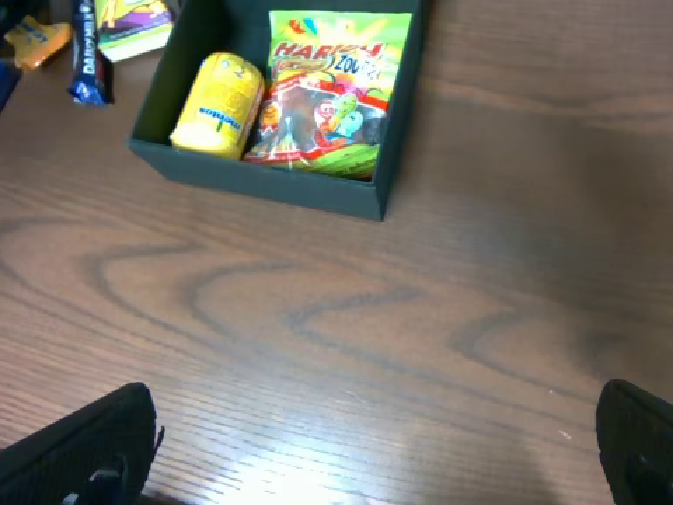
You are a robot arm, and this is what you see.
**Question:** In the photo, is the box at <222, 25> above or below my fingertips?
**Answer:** Above.

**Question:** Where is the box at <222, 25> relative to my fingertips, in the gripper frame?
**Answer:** Left: 14.4 centimeters, up: 8.7 centimeters and forward: 41.2 centimeters.

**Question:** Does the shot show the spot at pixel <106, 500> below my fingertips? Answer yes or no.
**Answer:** Yes.

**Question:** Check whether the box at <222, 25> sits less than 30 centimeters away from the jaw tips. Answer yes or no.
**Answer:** No.

